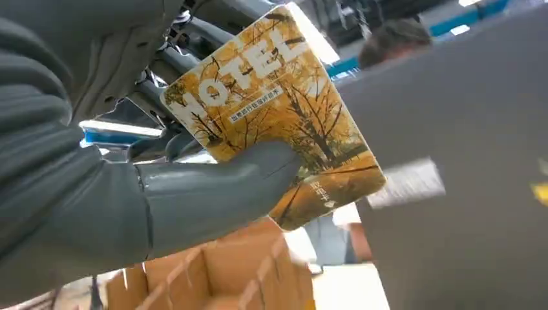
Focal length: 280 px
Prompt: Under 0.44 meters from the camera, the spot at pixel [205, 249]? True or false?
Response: true

